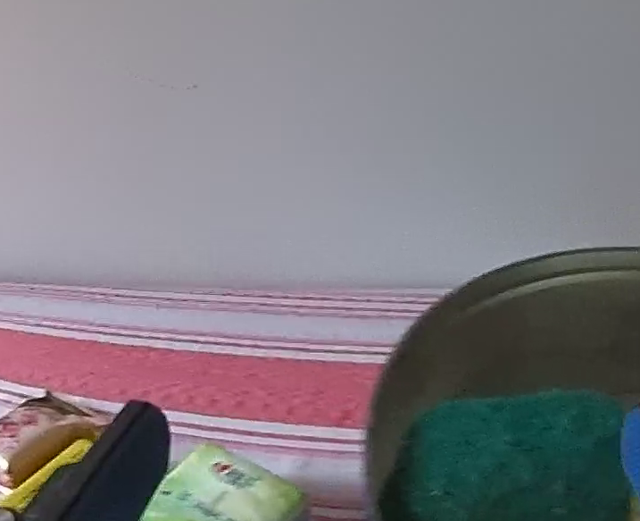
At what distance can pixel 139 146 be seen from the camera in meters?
0.379

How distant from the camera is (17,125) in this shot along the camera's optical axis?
1.251 feet

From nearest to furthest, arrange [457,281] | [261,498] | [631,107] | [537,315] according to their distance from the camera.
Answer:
[261,498]
[537,315]
[631,107]
[457,281]

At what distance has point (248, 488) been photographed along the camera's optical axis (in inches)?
7.67

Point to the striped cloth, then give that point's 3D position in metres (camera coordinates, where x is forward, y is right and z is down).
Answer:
(232,382), at (0.300, -0.049, 0.067)

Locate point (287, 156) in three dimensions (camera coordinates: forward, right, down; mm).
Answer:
(370, -23, -70)

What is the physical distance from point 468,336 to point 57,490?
0.188m

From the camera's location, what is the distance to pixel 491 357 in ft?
0.790

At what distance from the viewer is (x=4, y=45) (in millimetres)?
353

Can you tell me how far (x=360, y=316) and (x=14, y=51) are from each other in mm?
326

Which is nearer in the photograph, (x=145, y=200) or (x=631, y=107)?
(x=631, y=107)

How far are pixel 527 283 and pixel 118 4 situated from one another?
0.315 meters

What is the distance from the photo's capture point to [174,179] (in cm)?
38.7

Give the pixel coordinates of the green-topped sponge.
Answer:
(509, 471)

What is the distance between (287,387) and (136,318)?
13.4 cm

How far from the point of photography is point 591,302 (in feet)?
0.836

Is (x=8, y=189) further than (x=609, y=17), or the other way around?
(x=8, y=189)

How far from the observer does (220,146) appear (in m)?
0.372

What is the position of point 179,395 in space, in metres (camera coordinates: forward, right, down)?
(0.291, -0.078, 0.073)
